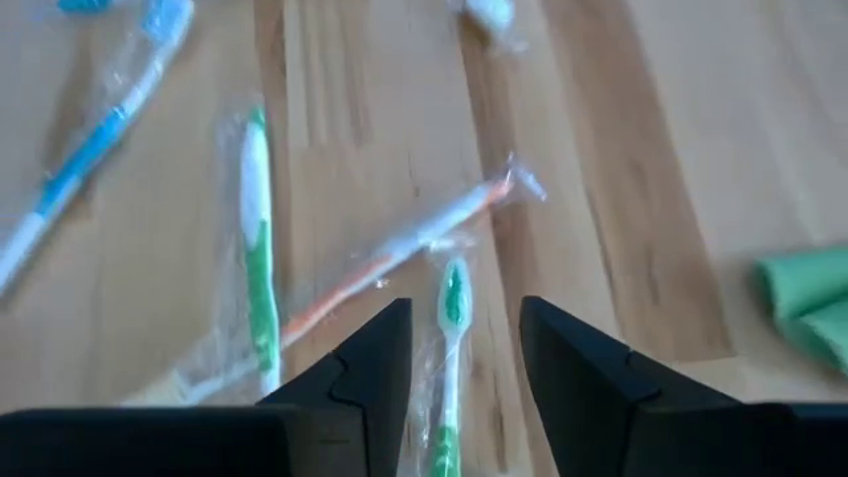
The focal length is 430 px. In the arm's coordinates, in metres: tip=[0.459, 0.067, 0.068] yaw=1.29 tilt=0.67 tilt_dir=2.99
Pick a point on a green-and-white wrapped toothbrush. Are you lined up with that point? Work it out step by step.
Green-and-white wrapped toothbrush: at (451, 350)
Where the gripper would land, going straight down: (475, 334)
Error right in the picture ≈ -0.010 m
Error up in the picture ≈ -0.007 m
Picture right, in the arm's axes = (cos(yaw), sin(yaw)) = (cos(1.29), sin(1.29)) = (0.277, 0.961)
Picture up, in the arm's axes = (-sin(yaw), cos(yaw)) = (-0.961, 0.277)
Move = error right × picture right + error up × picture up = -0.010 × (0.277, 0.961) + (-0.007) × (-0.961, 0.277) = (0.004, -0.012) m
Goal = tip + move = (0.459, 0.067) + (0.004, -0.012) = (0.463, 0.055) m
Length of the move = √(0.004² + (-0.012)²) = 0.013 m
Lined up (within 0.02 m)? 0.013 < 0.02, so yes
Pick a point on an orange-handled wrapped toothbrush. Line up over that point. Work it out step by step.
Orange-handled wrapped toothbrush: at (399, 252)
Where the gripper would land, going straight down: (475, 334)
Error right in the picture ≈ -0.030 m
Error up in the picture ≈ 0.032 m
Picture right, in the arm's axes = (cos(yaw), sin(yaw)) = (cos(1.29), sin(1.29)) = (0.277, 0.961)
Picture up, in the arm's axes = (-sin(yaw), cos(yaw)) = (-0.961, 0.277)
Move = error right × picture right + error up × picture up = -0.030 × (0.277, 0.961) + 0.032 × (-0.961, 0.277) = (-0.039, -0.020) m
Goal = tip + move = (0.459, 0.067) + (-0.039, -0.020) = (0.420, 0.047) m
Length of the move = √((-0.039)² + (-0.020)²) = 0.044 m
Lined up already (within 0.02 m)? 0.044 ≥ 0.02, so no
